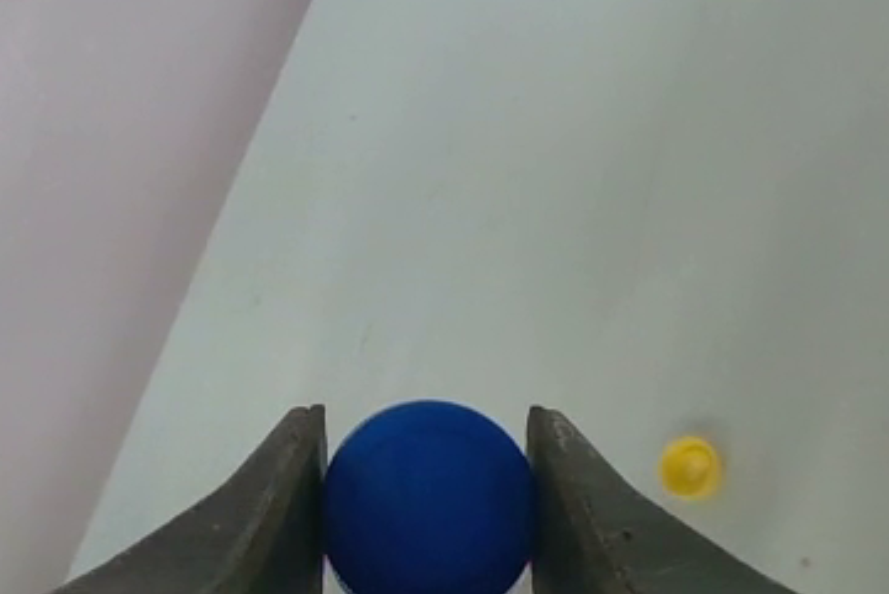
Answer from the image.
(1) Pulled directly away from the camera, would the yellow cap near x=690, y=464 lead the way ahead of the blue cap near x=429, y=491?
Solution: Yes.
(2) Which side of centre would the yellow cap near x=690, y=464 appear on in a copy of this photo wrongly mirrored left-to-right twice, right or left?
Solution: Right.
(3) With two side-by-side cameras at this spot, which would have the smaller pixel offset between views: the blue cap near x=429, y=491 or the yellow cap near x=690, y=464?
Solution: The yellow cap.
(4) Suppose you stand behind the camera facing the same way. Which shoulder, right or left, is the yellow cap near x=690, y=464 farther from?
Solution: Left.
